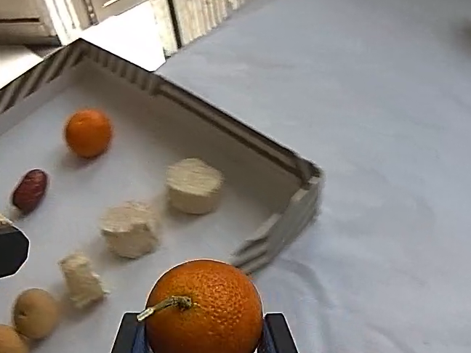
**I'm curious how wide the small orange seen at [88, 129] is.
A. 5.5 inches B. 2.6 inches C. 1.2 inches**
C

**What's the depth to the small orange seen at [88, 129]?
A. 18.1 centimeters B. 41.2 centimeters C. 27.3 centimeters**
C

